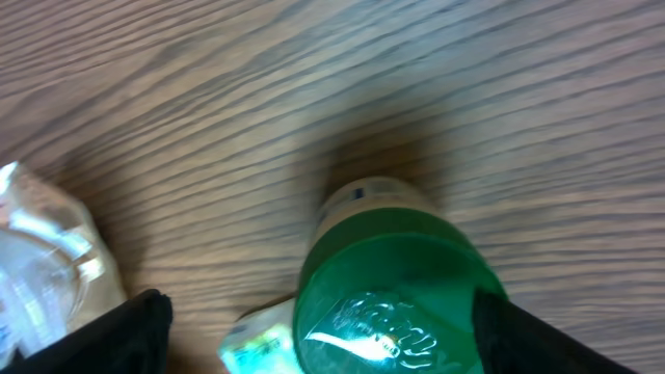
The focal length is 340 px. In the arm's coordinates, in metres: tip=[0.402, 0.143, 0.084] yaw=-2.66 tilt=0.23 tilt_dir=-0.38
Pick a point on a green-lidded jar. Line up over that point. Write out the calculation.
Green-lidded jar: at (396, 269)
Going straight down, the gripper lands at: (333, 292)
Error right in the image: about 0.019 m
Error up in the image: about 0.008 m
Image right, in the arm's axes = (cos(yaw), sin(yaw)) = (cos(-2.66), sin(-2.66)) = (-0.886, -0.463)
Image up, in the arm's axes = (-sin(yaw), cos(yaw)) = (0.463, -0.886)
Move = error right * image right + error up * image up = 0.019 * (-0.886, -0.463) + 0.008 * (0.463, -0.886) = (-0.013, -0.016) m
Target = tip + move = (0.402, 0.143) + (-0.013, -0.016) = (0.389, 0.127) m
Distance to move = sqrt((-0.013)^2 + (-0.016)^2) = 0.021 m
Already lined up (within 0.02 m)? 0.021 >= 0.02, so no
